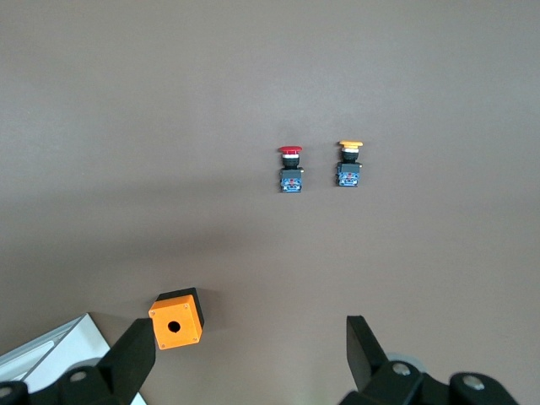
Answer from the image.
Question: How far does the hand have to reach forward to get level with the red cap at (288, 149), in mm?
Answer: It's 400mm.

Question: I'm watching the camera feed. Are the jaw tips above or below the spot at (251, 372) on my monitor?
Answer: In the photo, the jaw tips are above the spot at (251, 372).

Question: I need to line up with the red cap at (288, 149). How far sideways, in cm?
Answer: For the red cap at (288, 149): 4.2cm right.

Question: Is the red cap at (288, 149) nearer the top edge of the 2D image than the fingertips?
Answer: Yes.

